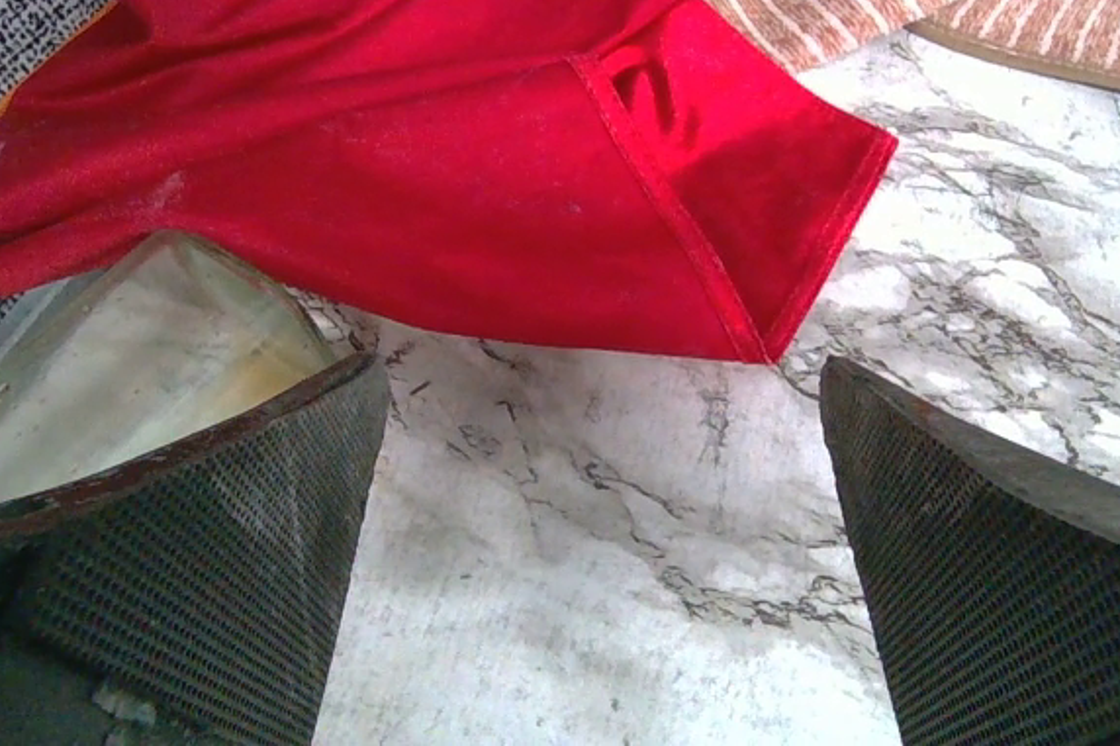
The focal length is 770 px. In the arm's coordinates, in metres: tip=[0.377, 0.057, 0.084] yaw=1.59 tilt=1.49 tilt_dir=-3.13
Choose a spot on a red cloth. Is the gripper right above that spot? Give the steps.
Red cloth: at (459, 124)
Where the gripper would land: (576, 508)
Error right in the picture ≈ -0.036 m
Error up in the picture ≈ 0.096 m
Picture right, in the arm's axes = (cos(yaw), sin(yaw)) = (cos(1.59), sin(1.59)) = (-0.019, 1.000)
Picture up, in the arm's axes = (-sin(yaw), cos(yaw)) = (-1.000, -0.019)
Move = error right × picture right + error up × picture up = -0.036 × (-0.019, 1.000) + 0.096 × (-1.000, -0.019) = (-0.095, -0.038) m
Goal = tip + move = (0.377, 0.057) + (-0.095, -0.038) = (0.282, 0.019) m
Length of the move = √((-0.095)² + (-0.038)²) = 0.102 m
Lined up (within 0.02 m)? 0.102 ≥ 0.02, so no
